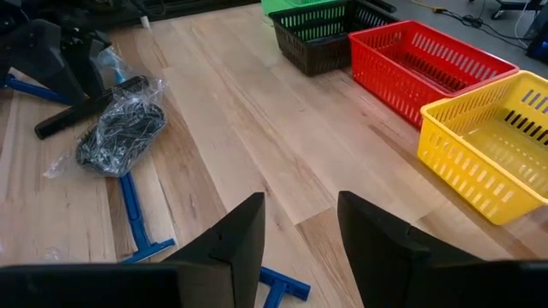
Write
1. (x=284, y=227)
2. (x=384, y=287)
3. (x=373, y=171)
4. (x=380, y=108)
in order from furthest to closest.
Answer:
(x=380, y=108)
(x=373, y=171)
(x=284, y=227)
(x=384, y=287)

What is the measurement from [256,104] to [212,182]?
4.88 inches

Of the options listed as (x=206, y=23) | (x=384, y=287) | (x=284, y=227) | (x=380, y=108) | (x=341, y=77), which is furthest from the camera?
(x=206, y=23)

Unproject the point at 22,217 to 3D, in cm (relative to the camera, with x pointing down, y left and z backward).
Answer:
(5.3, 21.3, -22.7)

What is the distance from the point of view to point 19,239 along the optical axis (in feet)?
0.70

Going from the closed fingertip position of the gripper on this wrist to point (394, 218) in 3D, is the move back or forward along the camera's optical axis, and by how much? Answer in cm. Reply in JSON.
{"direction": "back", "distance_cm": 2.9}

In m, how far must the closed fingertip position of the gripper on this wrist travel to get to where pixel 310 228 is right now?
0.12

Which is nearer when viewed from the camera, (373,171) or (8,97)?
(373,171)

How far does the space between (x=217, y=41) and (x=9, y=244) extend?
0.36m

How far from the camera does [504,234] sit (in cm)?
22.1

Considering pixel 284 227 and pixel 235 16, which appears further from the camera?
pixel 235 16

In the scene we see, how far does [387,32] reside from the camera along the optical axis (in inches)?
14.33

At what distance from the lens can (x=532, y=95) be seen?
11.14 inches

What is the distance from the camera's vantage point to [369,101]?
0.34 m

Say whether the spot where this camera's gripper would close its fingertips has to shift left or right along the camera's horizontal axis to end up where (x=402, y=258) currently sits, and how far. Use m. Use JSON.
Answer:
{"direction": "right", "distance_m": 0.017}

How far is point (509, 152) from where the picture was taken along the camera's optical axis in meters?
0.28

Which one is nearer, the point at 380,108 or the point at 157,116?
the point at 157,116

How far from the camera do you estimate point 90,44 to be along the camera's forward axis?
317 millimetres

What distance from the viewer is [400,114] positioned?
0.33 metres

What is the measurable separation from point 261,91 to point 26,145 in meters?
0.26

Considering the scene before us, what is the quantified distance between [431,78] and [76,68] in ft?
1.43

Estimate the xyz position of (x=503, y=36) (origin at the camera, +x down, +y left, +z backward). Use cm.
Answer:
(-107.3, -203.2, -249.3)

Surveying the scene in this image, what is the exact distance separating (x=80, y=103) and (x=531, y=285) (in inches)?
15.38

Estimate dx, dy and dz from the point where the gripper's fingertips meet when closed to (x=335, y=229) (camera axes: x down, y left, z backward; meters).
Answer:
(0.043, -0.034, -0.115)

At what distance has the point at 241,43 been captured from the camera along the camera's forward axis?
44.9 cm

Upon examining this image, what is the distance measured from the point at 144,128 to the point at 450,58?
367 mm

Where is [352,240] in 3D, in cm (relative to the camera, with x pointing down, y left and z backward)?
(2.8, -2.4, -9.0)
